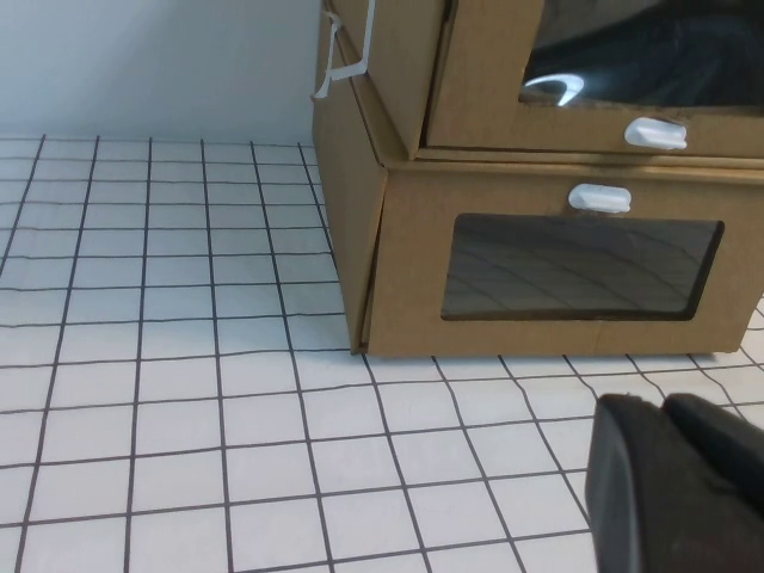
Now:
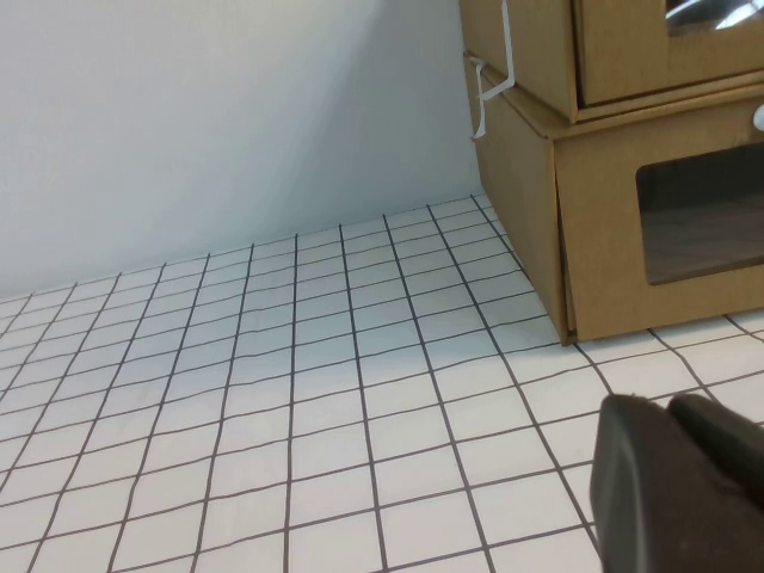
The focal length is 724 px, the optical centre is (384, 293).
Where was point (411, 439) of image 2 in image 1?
[180, 436]
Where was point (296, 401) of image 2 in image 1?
[61, 362]
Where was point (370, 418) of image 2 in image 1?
[142, 401]
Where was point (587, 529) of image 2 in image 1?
[331, 567]
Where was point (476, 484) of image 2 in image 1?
[236, 501]
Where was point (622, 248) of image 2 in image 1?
[427, 282]
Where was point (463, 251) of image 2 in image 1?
[278, 213]
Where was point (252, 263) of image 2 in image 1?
[39, 162]
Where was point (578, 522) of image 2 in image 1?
[324, 558]
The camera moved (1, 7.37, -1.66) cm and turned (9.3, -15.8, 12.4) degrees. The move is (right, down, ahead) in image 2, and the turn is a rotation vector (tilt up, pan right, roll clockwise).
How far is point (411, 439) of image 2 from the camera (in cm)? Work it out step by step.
Same point in image 1: (180, 436)
Lens distortion: small
Corrected for the turn = (180, 436) rotated by (-9.3, 15.8, -12.4) degrees = (427, 576)
Disparity in y = 576 - 439 = 137 px
Pixels from centre = 576 - 293 = 283 px
Depth = (focal length * move down - pixels from centre * move ahead) / disparity = (724 * 7.37 - 283 * (-1.66)) / 137 = (5335.88 - (-469.78)) / 137 = 5805.66 / 137 = 42.4 cm
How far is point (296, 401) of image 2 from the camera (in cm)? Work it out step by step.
Same point in image 1: (61, 362)
Lens distortion: small
Corrected for the turn = (61, 362) rotated by (-9.3, 15.8, -12.4) degrees = (304, 518)
Disparity in y = 518 - 401 = 117 px
Pixels from centre = 518 - 293 = 225 px
Depth = (focal length * move down - pixels from centre * move ahead) / disparity = (724 * 7.37 - 225 * (-1.66)) / 117 = (5335.88 - (-373.5)) / 117 = 5709.38 / 117 = 48.8 cm
